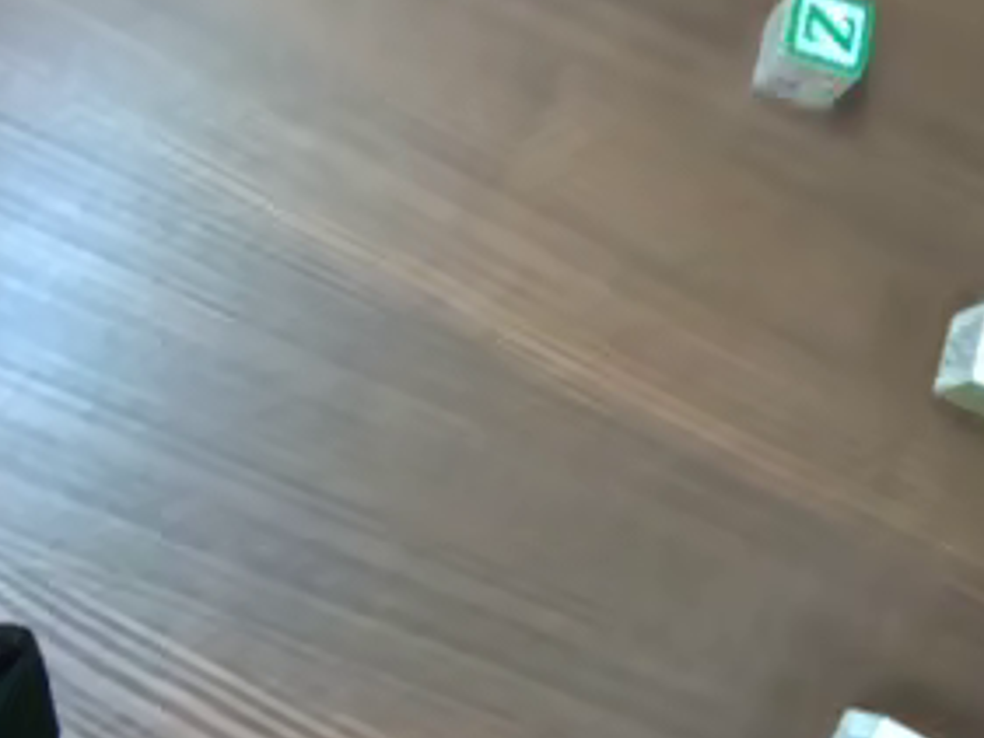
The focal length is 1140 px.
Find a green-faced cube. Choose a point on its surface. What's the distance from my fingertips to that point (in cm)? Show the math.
Where the fingertips would meet: pixel (603, 685), depth ≈ 9.5 cm
Green-faced cube: pixel (814, 50), depth ≈ 38.8 cm
Ahead = object depth − fingertip depth = 38.8 − 9.5 = 29.3 cm
Right of the fingertips ≈ 6.9 cm
Down from the fingertips ≈ -11.3 cm
Distance = √(ahead² + right² + down²) = √(29.3² + 6.9² + (-11.3)²) = 32.2 cm
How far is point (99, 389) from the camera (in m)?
0.338
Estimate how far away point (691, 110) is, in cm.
40.6
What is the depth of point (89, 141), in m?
0.357
